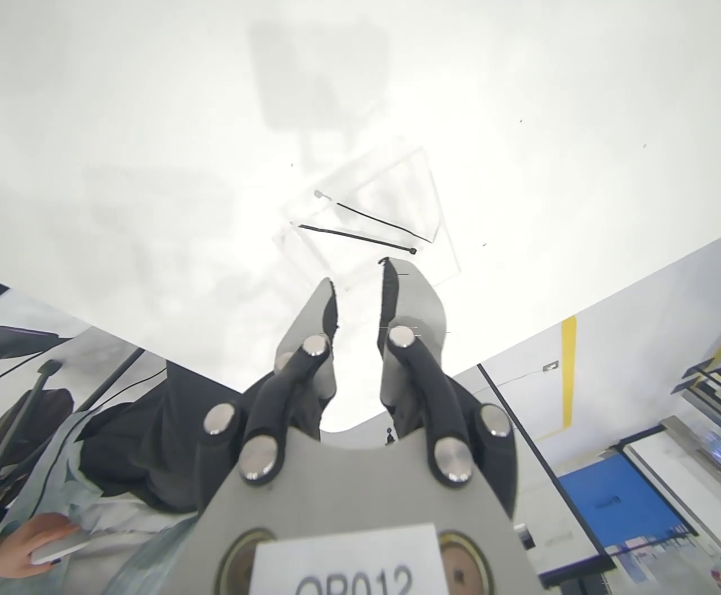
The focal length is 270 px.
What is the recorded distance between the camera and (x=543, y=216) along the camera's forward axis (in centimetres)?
22.0

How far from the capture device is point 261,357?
0.24m

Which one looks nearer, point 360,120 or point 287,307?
point 360,120

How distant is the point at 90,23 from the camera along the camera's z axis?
105 mm

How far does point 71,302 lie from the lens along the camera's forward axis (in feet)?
0.56

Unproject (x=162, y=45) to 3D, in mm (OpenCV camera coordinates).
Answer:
(-92, -109, 114)

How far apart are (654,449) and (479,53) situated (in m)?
4.86

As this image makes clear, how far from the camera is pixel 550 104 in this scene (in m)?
0.17

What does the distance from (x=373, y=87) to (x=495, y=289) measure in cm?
21.4

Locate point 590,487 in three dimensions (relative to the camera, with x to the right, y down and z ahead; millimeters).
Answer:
(2898, 2594, 3223)

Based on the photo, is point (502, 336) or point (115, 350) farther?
point (115, 350)

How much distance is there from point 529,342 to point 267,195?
6.252 ft

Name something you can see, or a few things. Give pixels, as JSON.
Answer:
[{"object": "clear tray", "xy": [412, 199]}]

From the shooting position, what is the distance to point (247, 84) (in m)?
0.13

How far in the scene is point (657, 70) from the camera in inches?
6.53

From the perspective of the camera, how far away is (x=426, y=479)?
6.7 centimetres

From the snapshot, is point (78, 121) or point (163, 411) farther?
point (163, 411)

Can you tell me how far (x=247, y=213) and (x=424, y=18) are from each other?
0.14 m
